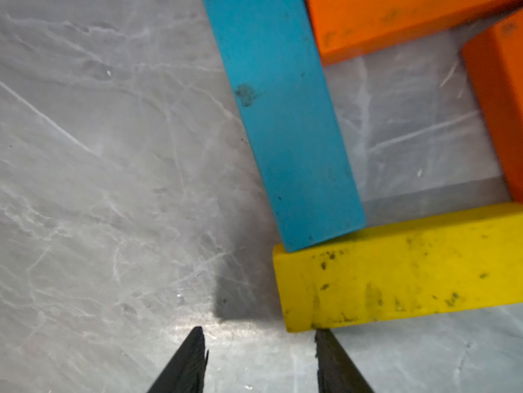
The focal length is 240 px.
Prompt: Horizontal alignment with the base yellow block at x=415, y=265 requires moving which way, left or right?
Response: Right

